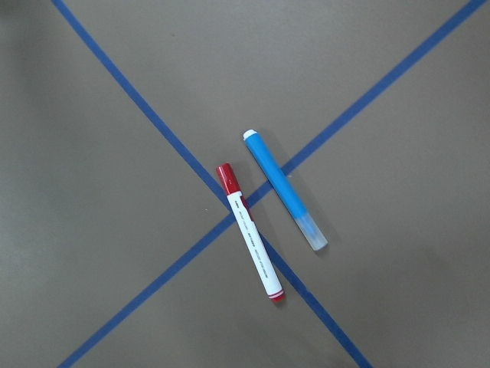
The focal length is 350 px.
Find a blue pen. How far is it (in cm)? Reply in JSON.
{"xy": [254, 142], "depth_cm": 34.2}
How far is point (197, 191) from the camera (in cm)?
36.9
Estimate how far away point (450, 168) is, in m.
0.32
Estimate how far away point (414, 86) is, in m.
0.32
